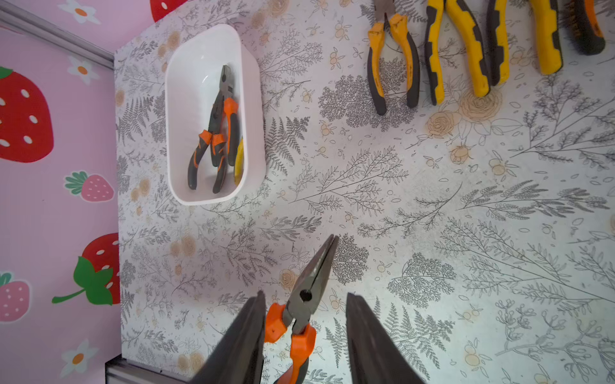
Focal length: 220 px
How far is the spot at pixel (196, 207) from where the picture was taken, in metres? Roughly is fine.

It's 0.43 m away.

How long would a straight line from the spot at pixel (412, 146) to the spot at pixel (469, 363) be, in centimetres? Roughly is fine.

~24 cm

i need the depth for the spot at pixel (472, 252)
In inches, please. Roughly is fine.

9 in from the camera.

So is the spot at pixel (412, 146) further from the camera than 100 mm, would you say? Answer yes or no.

Yes

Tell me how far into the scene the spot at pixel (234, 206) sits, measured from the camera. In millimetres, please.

Depth: 385 mm.

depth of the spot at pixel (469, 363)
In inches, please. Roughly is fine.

Roughly 9 in.

